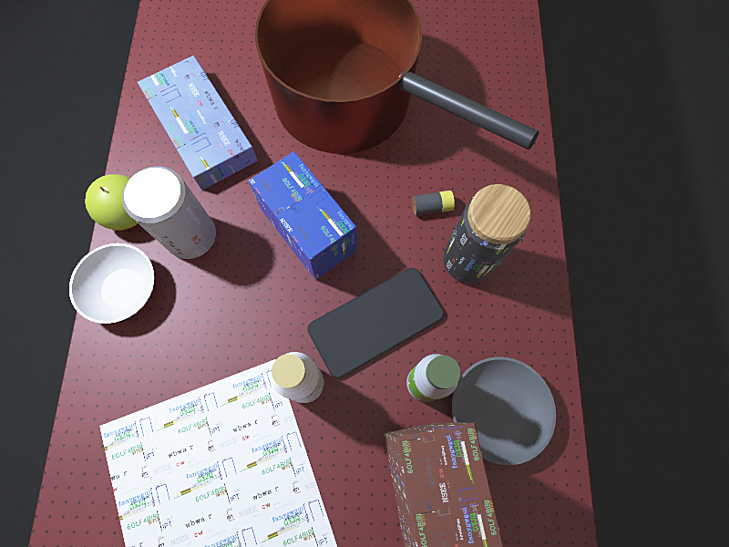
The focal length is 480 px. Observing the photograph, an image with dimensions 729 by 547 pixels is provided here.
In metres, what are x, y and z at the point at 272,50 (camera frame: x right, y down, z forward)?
(-0.123, -0.298, 0.644)

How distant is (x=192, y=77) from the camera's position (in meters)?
0.647

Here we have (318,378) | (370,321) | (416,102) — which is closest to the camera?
(318,378)

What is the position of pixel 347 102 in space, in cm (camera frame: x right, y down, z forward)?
(-1.9, -19.5, 54.8)

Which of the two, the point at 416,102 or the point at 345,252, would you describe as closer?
the point at 345,252

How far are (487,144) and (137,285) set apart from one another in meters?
0.496

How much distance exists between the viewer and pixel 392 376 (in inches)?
22.40

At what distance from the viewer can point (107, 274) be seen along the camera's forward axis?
0.596 meters

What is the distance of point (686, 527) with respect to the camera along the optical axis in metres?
1.194

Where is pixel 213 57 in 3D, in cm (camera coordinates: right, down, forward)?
(-22.0, -31.4, 70.2)

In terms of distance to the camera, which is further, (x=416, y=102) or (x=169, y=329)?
(x=416, y=102)

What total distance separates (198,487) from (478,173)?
0.516 m

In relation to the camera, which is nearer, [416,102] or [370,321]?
[370,321]

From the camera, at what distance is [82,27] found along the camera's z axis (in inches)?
64.12

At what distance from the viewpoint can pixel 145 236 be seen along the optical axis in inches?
24.32

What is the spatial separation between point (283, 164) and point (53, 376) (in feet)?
3.638

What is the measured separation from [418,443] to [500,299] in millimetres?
282

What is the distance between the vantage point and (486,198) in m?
0.473

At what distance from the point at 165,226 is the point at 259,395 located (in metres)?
0.217

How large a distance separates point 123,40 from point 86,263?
137.6cm

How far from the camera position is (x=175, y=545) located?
0.513 metres

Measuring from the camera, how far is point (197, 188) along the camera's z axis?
0.639 m

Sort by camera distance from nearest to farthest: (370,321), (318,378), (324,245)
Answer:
(318,378), (324,245), (370,321)
